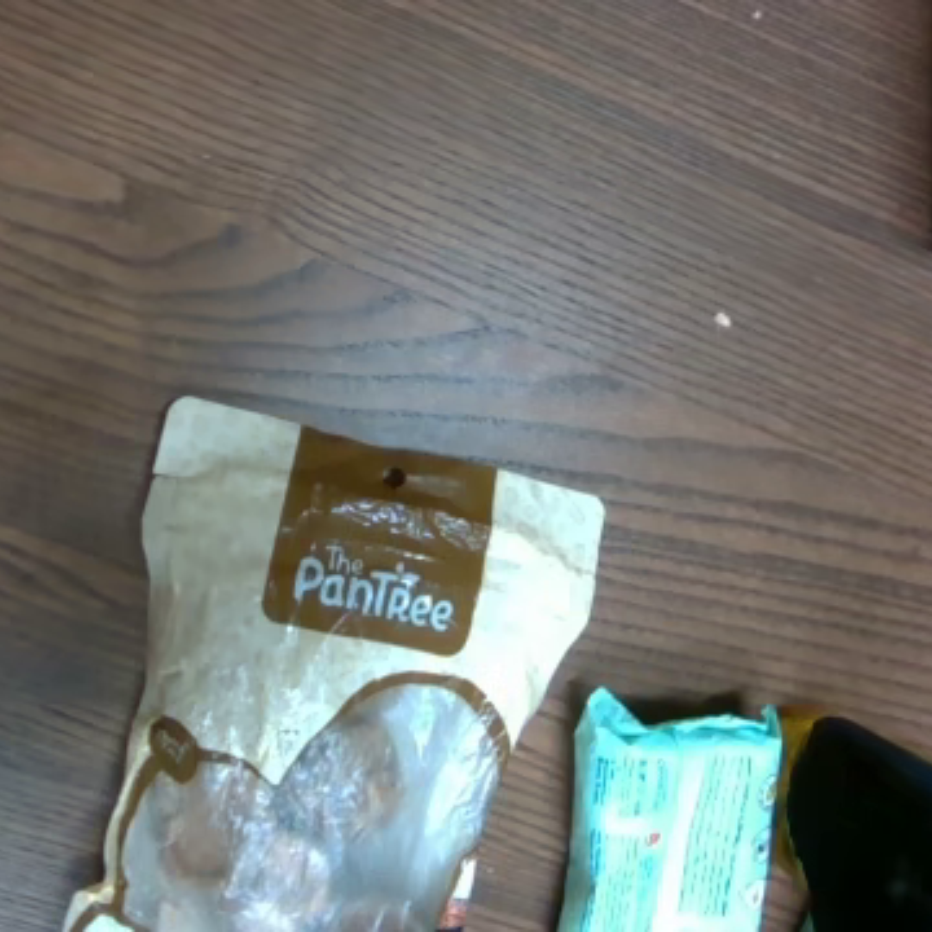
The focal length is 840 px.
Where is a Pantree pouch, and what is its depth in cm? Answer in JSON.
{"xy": [374, 573], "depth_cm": 27.0}
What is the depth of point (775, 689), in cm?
32.4
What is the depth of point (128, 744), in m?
0.293
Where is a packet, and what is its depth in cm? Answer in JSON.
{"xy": [679, 780], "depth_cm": 28.9}
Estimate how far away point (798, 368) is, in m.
0.316
